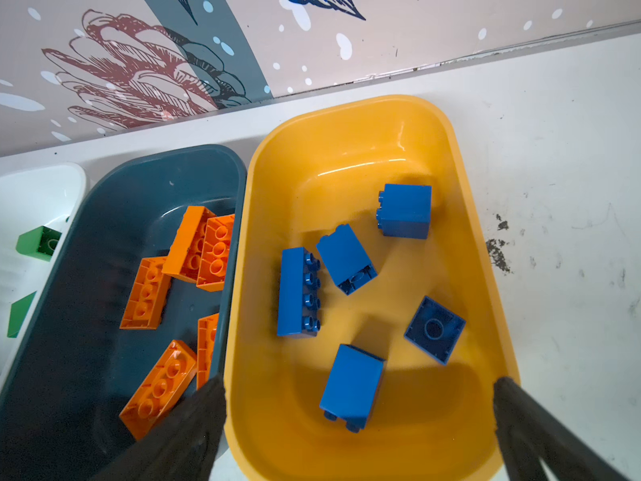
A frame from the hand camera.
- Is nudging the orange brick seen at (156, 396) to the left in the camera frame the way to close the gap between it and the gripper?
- No
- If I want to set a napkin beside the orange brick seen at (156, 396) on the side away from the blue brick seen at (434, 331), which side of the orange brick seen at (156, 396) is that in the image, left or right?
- Left
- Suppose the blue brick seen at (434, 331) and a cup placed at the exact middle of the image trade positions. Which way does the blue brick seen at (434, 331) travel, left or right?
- Left
